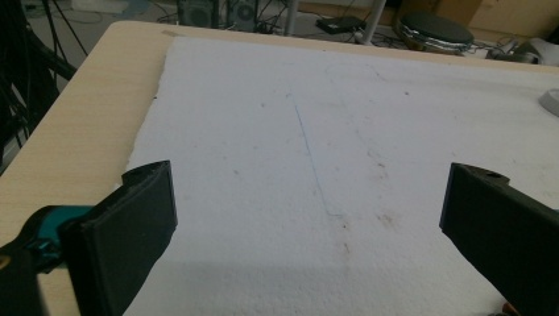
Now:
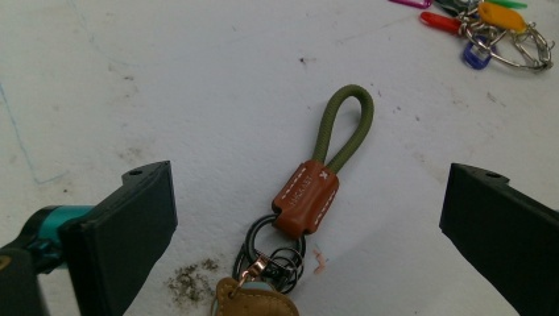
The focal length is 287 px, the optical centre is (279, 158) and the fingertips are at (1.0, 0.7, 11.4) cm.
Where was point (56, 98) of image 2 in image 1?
[336, 162]
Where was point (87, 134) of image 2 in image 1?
[356, 194]
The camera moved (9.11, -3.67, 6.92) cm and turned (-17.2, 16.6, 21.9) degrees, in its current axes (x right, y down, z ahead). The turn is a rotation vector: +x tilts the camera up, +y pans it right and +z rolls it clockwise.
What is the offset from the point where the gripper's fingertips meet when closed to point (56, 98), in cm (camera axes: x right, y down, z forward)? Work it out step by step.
Same point in image 1: (336, 162)
Lens distortion: small
With the camera's turn undone = (336, 162) rotated by (17.2, -16.6, -21.9) degrees = (234, 69)
Shift in x = 234 − 56 = 178 px
Pixels from centre = 234 − 279 = -45 px
Depth = (focal length × move right − pixels from centre × move ahead) / shift = (287 × 9.11 − (-45) × 6.92) / 178 = (2614.57 − (-311.4)) / 178 = 2925.97 / 178 = 16.4 cm
Right of the camera ≈ -12.9 cm
Down from the camera ≈ -3.5 cm
Offset = (right, down, depth) − fingertips = (-12.9, -3.5, 16.4) − (1.0, 0.7, 11.4) = (-13.9, -4.2, 5.0) cm
Is that point where the fingertips would close? no
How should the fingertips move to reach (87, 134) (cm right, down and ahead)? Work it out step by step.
Same point in image 1: (356, 194)
Lens distortion: small
With the camera's turn undone = (356, 194) rotated by (17.2, -16.6, -21.9) degrees = (264, 94)
Shift in x = 264 − 87 = 177 px
Pixels from centre = 264 − 279 = -15 px
Depth = (focal length × move right − pixels from centre × move ahead) / shift = (287 × 9.11 − (-15) × 6.92) / 177 = (2614.57 − (-103.8)) / 177 = 2718.37 / 177 = 15.4 cm
Right of the camera = (x − centre x) × depth / focal length = (87 − 279) × 15.4 / 287 = -10.3 cm
Down from the camera = (y − centre y) × depth / focal length = (134 − 158) × 15.4 / 287 = -1.3 cm
Offset = (right, down, depth) − fingertips = (-10.3, -1.3, 15.4) − (1.0, 0.7, 11.4) = (-11.3, -2.0, 4.0) cm
Is that point where the fingertips would close? no
